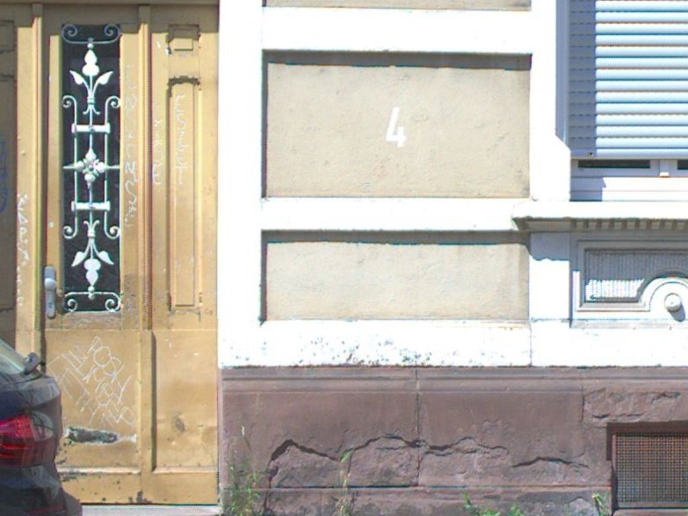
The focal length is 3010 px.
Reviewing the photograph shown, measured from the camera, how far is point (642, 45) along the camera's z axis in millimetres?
15784

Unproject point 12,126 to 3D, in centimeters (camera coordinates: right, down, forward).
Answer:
(-170, -67, 1557)

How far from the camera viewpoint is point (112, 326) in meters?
15.6

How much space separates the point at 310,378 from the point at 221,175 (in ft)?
3.87

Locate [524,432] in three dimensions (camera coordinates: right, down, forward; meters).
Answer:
(0.92, 0.89, 15.40)

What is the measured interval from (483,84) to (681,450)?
2.14m

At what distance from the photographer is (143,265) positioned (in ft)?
51.1

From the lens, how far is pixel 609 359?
15520mm

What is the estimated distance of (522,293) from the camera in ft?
51.0

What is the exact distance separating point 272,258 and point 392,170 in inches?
30.2

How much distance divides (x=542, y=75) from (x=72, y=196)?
8.23 feet

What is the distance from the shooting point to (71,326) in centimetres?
1560

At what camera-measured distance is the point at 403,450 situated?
15.4 meters

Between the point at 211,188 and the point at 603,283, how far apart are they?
2092 millimetres

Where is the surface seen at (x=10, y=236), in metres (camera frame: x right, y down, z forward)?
(-1.71, -0.11, 15.56)

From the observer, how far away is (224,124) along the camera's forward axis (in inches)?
618

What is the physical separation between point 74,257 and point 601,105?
286 centimetres

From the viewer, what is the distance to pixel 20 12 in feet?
51.1
